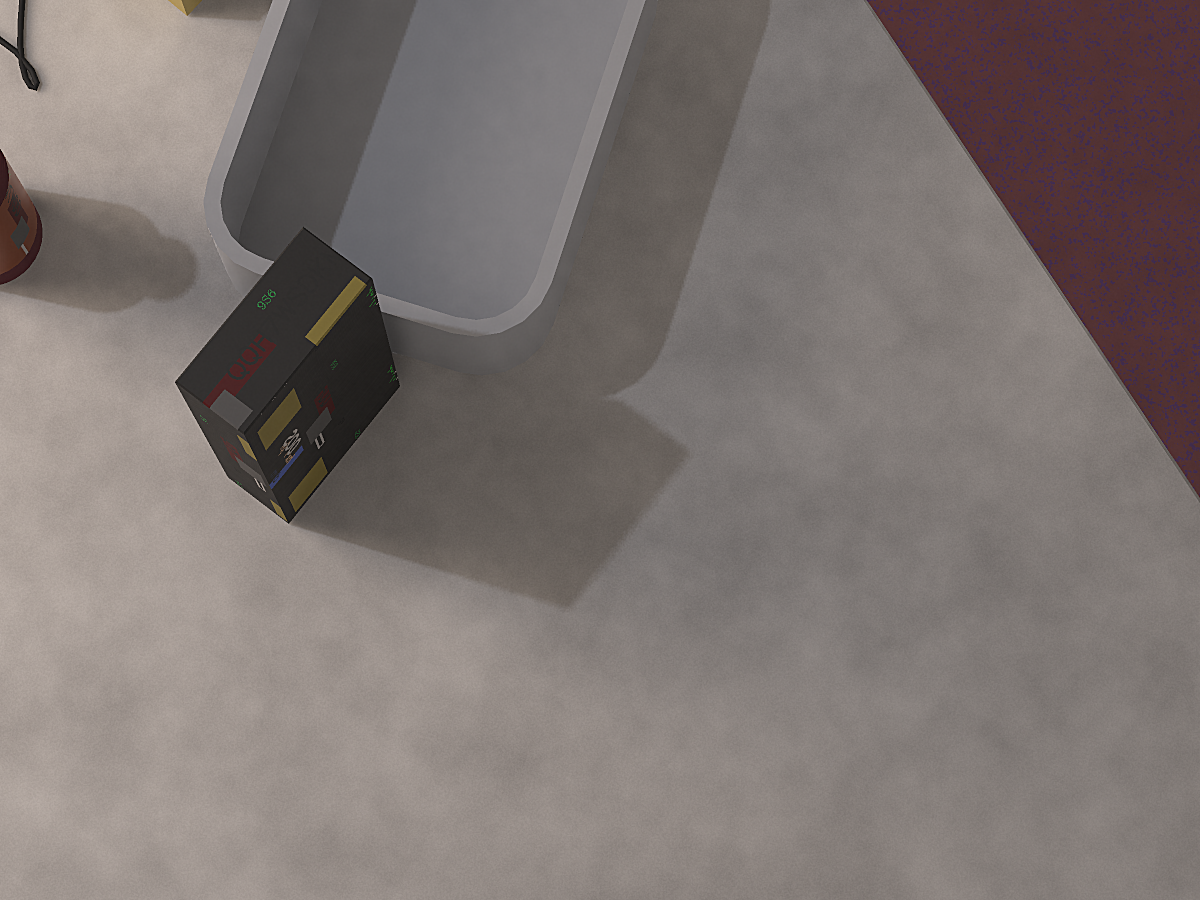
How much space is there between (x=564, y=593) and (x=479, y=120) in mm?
242

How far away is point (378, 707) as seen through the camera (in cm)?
137.3

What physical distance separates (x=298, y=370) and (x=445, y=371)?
0.196 m

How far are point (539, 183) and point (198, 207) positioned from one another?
169 millimetres

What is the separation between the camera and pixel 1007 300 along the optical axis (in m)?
1.420

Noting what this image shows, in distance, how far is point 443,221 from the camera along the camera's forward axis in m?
1.425

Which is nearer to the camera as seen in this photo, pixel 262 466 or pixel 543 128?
pixel 262 466

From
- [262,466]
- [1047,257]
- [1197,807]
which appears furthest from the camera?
[1047,257]

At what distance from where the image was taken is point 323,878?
1355 millimetres

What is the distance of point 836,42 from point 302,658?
407 millimetres

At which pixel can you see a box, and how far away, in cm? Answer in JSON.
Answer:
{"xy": [293, 375], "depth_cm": 122.0}

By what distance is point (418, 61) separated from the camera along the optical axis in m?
1.444

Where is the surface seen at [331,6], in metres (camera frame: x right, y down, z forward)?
(-0.135, -0.223, 1.451)

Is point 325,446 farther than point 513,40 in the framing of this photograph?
No

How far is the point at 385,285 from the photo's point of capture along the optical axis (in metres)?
1.418

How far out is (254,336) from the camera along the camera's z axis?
1.222 meters

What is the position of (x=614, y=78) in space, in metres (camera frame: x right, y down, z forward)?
(0.007, -0.176, 1.370)

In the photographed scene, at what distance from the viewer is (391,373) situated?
4.510 feet
